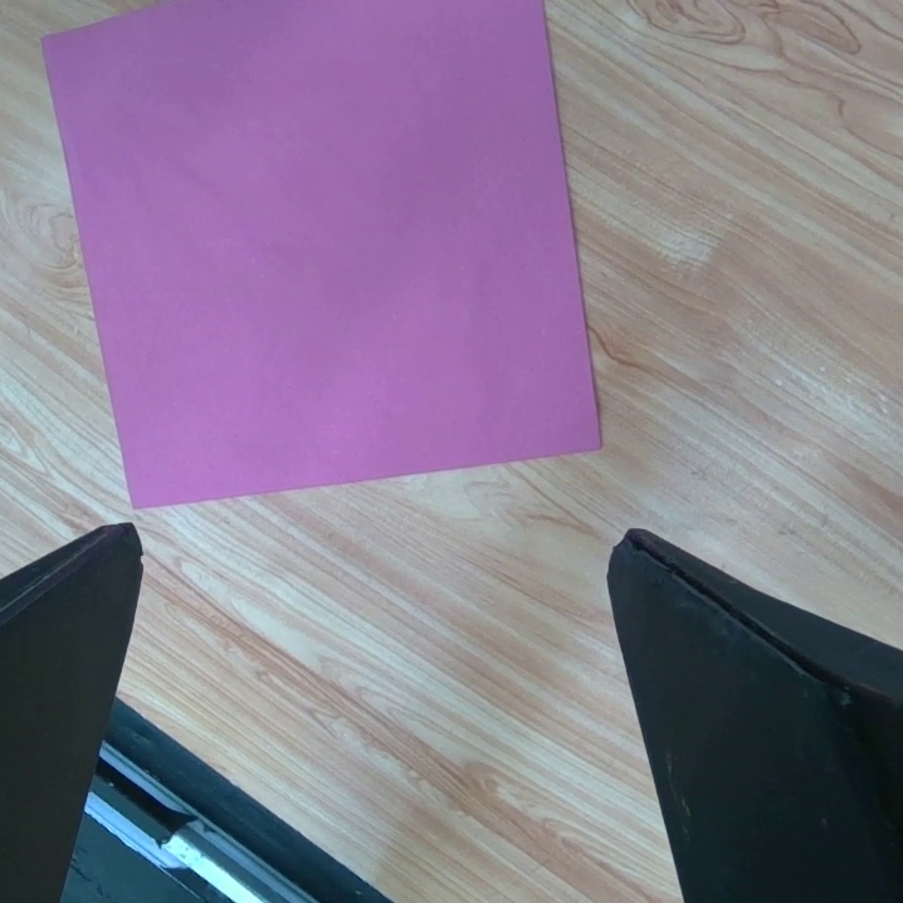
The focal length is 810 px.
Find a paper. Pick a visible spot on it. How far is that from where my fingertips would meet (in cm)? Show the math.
Where the fingertips would meet: pixel (370, 543), depth ≈ 14.9 cm
Paper: pixel (313, 140), depth ≈ 31.7 cm
Ahead = object depth - fingertip depth = 31.7 - 14.9 = 16.8 cm
Right of the fingertips ≈ -2.3 cm
Down from the fingertips ≈ -13.8 cm
Straight-line distance = √(ahead² + right² + down²) = √(16.8² + (-2.3)² + (-13.8)²) = 21.9 cm
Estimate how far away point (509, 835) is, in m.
0.34
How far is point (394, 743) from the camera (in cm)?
34.6
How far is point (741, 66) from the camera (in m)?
0.28
